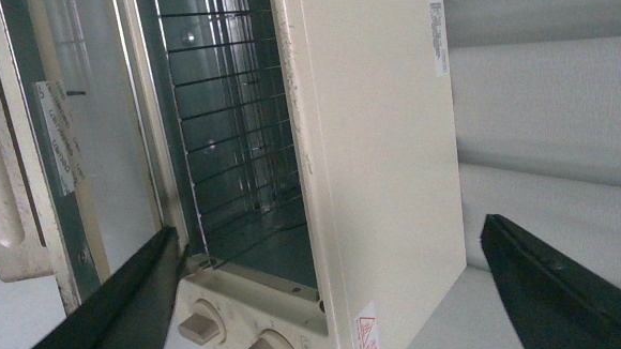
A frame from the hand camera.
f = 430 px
Operator: How far away from the fingertips is the oven @ 364,86? Answer in a sentence.
Robot: The distance from the fingertips to the oven @ 364,86 is 6.7 inches.
